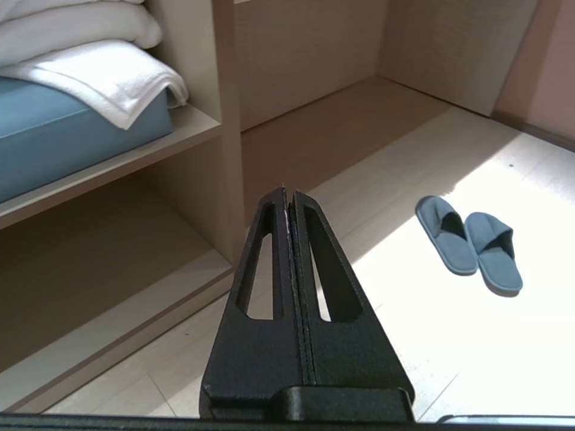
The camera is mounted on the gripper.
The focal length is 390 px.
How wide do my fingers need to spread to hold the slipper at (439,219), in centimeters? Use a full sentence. To grasp the slipper at (439,219), the gripper must open about 9.0cm.
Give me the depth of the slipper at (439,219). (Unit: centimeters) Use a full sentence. The distance between the lens and the slipper at (439,219) is 102.5cm.
